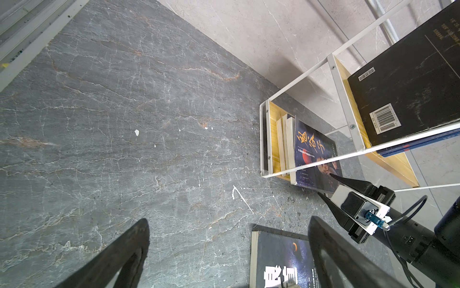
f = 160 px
If this image were spun half a turn, would the gripper appear right of the darker book near (405, 87)? Yes
Should the camera pan right to bring the cover near (315, 148) to the centre of the shot? Yes
Would someone who claims the cover near (315, 148) lies left of the image centre be mistaken? Yes
